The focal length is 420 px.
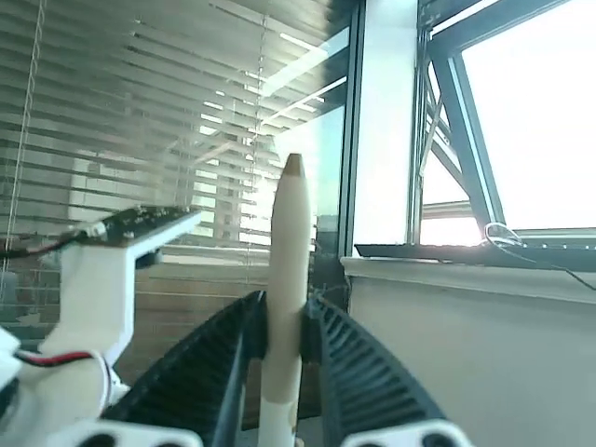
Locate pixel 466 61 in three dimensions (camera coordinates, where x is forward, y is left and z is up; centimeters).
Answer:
(86.3, -32.0, 33.1)

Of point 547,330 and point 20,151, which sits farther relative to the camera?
point 20,151

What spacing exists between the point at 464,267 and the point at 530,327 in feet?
0.308

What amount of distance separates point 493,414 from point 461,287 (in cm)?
15.0

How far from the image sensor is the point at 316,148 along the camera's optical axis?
2.536 ft

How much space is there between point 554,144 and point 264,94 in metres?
0.526

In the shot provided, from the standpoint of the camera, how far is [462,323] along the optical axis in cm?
53.9

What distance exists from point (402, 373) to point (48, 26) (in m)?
0.653

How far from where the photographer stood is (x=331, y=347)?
104mm

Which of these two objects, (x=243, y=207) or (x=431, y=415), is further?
(x=243, y=207)

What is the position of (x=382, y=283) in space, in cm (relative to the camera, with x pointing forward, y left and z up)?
(67.3, -11.7, -9.6)

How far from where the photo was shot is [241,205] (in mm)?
696

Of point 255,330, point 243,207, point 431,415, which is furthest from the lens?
point 243,207

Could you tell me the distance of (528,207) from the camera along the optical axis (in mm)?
834

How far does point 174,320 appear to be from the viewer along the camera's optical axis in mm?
635

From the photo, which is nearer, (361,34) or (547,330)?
(547,330)

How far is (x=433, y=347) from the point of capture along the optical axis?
1.889ft

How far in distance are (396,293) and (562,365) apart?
249 millimetres

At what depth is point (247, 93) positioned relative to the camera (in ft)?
2.312

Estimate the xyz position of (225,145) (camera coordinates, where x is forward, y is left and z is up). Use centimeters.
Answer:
(68.3, 13.6, 12.7)

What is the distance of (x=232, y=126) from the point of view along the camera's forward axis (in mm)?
689

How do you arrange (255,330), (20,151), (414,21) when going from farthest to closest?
(414,21) > (20,151) > (255,330)

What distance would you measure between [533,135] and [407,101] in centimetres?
24.6
